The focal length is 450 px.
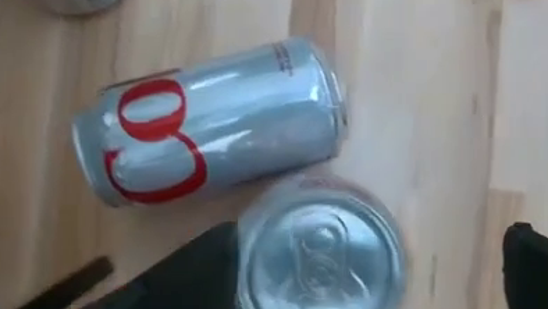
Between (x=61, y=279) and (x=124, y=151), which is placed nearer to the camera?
(x=124, y=151)

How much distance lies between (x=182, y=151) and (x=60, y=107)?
98 millimetres

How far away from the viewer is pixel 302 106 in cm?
18.9

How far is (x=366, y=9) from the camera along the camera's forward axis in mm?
252

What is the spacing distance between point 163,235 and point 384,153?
0.410 feet

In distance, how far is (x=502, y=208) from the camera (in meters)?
0.228

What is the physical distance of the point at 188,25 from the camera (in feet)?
0.862

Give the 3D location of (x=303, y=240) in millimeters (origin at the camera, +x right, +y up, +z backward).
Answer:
(8, -22, -114)

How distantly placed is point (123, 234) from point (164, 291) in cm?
18.6

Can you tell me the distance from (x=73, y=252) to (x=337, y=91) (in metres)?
0.160

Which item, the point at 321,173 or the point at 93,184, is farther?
the point at 321,173

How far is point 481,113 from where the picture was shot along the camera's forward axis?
237 mm

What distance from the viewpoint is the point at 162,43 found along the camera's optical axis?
0.262 metres

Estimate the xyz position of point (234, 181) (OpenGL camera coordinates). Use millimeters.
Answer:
(-17, -13, -210)

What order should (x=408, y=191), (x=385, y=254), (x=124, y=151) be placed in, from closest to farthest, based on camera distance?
(x=385, y=254), (x=124, y=151), (x=408, y=191)

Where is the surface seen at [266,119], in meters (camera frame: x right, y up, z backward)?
(-0.003, 0.015, -0.191)

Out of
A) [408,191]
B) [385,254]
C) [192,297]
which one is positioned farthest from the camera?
[408,191]

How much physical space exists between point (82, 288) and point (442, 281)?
0.613ft

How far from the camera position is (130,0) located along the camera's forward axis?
0.268 meters

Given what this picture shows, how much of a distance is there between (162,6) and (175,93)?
0.300 ft

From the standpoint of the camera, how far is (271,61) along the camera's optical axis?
206 mm

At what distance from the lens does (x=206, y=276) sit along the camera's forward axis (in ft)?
0.265
